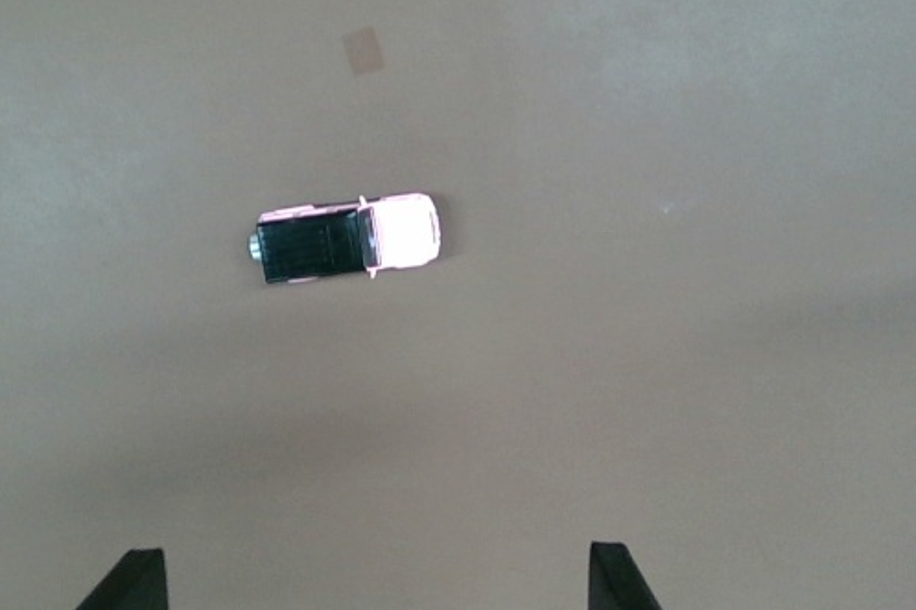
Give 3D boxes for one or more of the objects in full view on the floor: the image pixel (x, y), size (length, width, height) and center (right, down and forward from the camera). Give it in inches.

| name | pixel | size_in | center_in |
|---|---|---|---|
| pink toy car | [301, 242] | [5.1, 2.0, 1.3] | [-3.1, -1.9, 20.0] |

